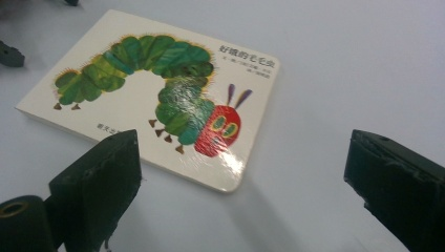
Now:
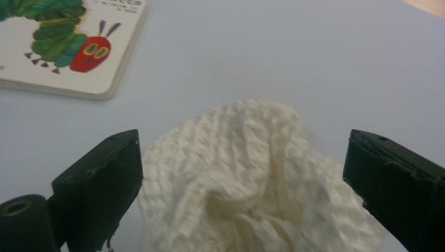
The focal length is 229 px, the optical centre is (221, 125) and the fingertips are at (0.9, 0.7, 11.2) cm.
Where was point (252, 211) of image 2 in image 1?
out of view
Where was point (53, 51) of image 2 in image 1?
[177, 121]
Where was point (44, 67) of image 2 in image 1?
[168, 142]
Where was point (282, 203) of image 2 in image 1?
out of view
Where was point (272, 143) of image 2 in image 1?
out of view
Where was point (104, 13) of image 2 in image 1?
[233, 74]
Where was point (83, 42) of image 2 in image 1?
[210, 112]
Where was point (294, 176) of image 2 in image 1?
out of view
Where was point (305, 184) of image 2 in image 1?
out of view
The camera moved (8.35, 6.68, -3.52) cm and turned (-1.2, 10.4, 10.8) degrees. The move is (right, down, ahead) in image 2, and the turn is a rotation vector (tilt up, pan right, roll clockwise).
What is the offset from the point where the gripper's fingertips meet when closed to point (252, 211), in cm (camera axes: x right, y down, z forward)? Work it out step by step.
Same point in image 1: out of view, so can't triangulate
Depth by eye ≈ 13.2 cm
Right of the camera = (x − centre x) × depth ÷ focal length = (252 − 221) × 13.2 ÷ 229 = 1.8 cm
Down from the camera = (y − centre y) × depth ÷ focal length = (211 − 125) × 13.2 ÷ 229 = 5.0 cm
From the fingertips = (right, down, depth) − fingertips = (1.8, 5.0, 13.2) − (0.9, 0.7, 11.2) = (0.9, 4.3, 2.0) cm
If I closed now, would that point be between the fingertips? no
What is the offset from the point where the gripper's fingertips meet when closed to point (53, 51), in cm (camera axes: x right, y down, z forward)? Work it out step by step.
Same point in image 1: (177, 121)
Lens distortion: small
Without the rotation = (177, 121) rotated by (1.2, -10.4, -10.8) degrees = (132, 129)
Shift in x = 132 − 53 = 79 px
Pixels from centre = 132 − 221 = -89 px
Depth = (focal length × move right − pixels from centre × move ahead) ÷ shift = (229 × 8.35 − (-89) × (-3.52)) ÷ 79 = (1912.15 − 313.28) ÷ 79 = 1598.87 ÷ 79 = 20.2 cm
Right of the camera ≈ -15.1 cm
Down from the camera ≈ -6.6 cm
From the fingertips = (right, down, depth) − fingertips = (-15.1, -6.6, 20.2) − (0.9, 0.7, 11.2) = (-16.0, -7.3, 9.0) cm
If I closed now, would that point be between the fingertips? no
